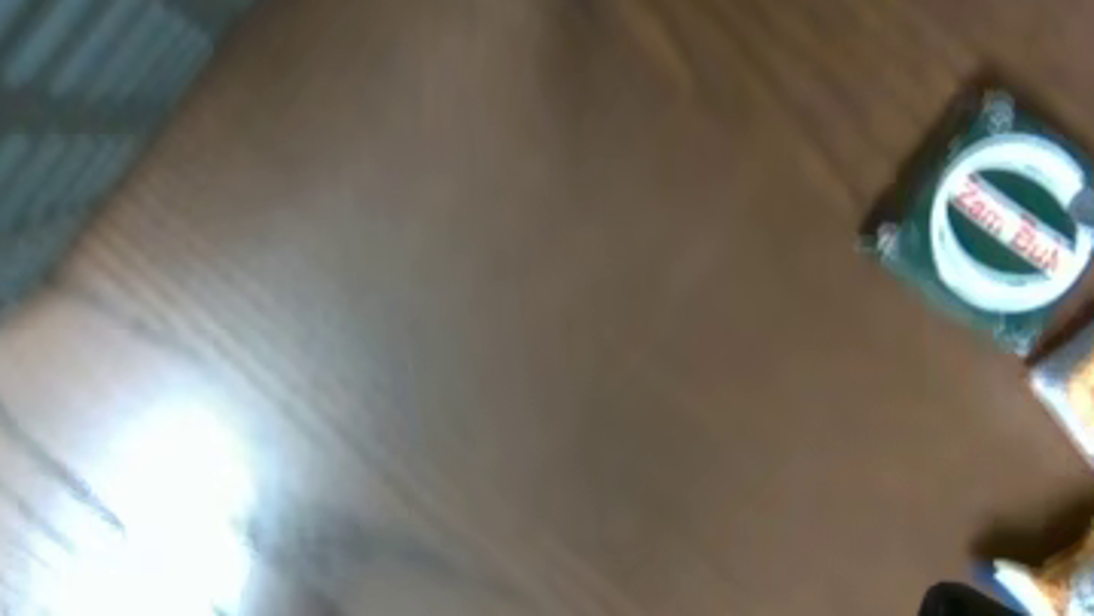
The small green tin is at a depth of 325 millimetres.
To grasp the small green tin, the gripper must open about 65 millimetres.
